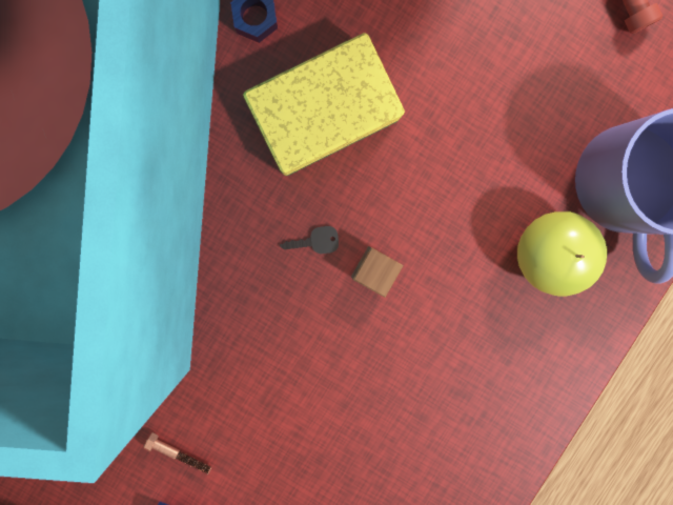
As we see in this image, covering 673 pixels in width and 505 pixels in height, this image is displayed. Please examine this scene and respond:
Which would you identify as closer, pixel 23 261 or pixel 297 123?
pixel 297 123

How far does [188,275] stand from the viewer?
0.468 meters

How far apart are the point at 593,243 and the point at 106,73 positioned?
344 millimetres

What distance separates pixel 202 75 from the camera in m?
0.452

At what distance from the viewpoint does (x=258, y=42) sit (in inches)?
19.55

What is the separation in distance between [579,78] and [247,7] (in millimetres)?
269

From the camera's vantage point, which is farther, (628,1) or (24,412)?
(628,1)

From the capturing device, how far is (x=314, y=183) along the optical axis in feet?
1.652

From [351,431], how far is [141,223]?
271 mm

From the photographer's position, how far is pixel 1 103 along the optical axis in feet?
1.594

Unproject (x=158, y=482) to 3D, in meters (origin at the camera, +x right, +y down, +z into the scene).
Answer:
(-0.144, 0.185, 0.511)

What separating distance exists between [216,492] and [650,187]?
1.401 ft

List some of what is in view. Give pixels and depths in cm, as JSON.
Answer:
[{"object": "cube", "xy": [376, 271], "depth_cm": 48.0}, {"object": "bolt", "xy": [174, 452], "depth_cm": 50.1}, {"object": "mug", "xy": [645, 184], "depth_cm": 50.8}, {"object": "nut", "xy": [259, 29], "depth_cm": 48.0}]

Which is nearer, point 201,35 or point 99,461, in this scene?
point 99,461

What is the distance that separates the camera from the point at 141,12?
296 mm

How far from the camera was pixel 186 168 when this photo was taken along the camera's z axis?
1.401 ft

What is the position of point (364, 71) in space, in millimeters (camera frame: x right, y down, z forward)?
(20, -133, 465)

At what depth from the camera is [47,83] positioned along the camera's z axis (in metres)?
0.480
